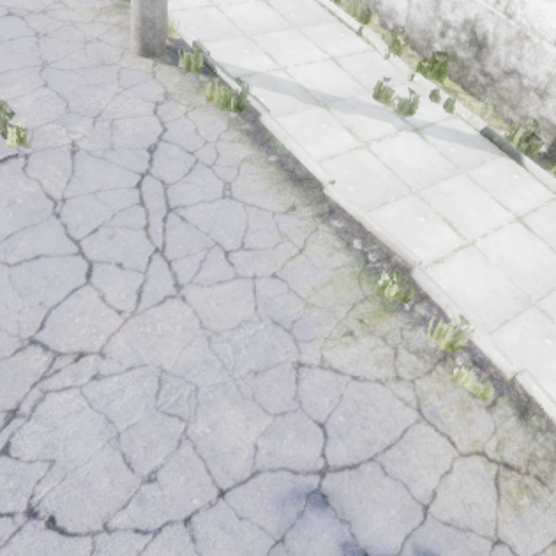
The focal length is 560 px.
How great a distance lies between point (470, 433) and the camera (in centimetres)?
517

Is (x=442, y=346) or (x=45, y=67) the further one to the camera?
(x=45, y=67)

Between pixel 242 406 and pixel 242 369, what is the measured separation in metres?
0.36

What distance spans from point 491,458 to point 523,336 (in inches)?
60.7

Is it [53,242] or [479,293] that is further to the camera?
[479,293]

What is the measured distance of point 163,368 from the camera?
5048mm

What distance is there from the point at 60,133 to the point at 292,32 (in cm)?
451

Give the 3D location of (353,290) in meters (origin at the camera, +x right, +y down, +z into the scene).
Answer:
(0.82, 0.11, 5.98)

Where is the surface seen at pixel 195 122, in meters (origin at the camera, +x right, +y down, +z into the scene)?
(-1.06, -2.04, 7.26)

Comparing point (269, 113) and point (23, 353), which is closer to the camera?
point (23, 353)

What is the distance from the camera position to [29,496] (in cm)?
425

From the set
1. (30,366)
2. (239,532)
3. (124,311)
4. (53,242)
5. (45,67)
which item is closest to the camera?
(239,532)

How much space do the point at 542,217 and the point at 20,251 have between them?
6290 mm

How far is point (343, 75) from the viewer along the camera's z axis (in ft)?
28.5

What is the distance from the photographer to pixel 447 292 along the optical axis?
6.18 m

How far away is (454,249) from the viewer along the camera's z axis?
664 centimetres

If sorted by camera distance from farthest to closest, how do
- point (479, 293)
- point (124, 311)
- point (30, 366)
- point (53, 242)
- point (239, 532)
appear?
point (479, 293)
point (53, 242)
point (124, 311)
point (30, 366)
point (239, 532)

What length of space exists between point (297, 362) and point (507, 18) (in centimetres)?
628

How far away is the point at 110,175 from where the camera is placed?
639 cm

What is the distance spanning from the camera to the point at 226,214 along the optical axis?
6337 millimetres

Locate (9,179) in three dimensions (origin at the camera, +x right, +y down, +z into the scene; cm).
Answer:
(-284, -108, 609)

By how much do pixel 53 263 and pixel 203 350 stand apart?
1.70m

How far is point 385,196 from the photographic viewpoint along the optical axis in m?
7.02
